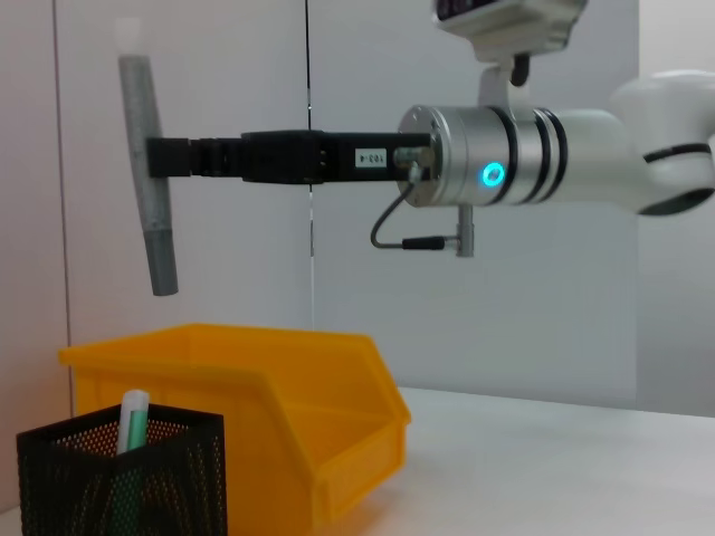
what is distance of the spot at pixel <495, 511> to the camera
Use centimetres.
Estimated at 48.9 centimetres.
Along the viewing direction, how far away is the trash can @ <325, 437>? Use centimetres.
The depth is 52.8 centimetres.
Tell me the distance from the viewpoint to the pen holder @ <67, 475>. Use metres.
Its depth is about 0.306 metres.
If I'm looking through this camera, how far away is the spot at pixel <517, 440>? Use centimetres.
About 64.3 centimetres.
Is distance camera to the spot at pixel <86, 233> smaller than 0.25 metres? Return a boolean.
False
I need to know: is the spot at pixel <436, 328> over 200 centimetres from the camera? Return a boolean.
False
